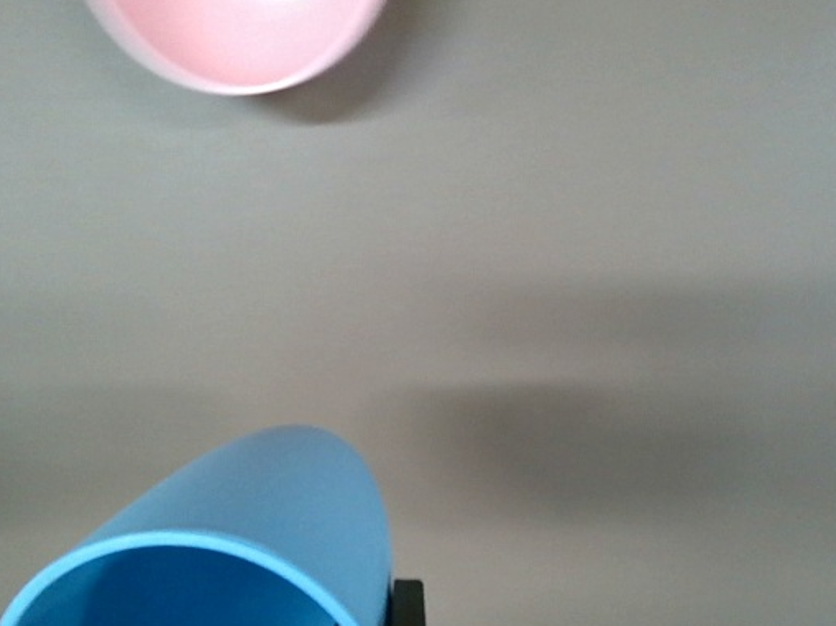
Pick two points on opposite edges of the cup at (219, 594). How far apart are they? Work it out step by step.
Real size ≈ 7.0 cm
Edge pixels: (28, 581), (387, 606)
Size in the image = √((387 − 28)² + (606 − 581)²) = 360 px
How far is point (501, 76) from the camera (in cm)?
30.9
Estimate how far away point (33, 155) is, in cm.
33.0
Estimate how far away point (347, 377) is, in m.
0.360
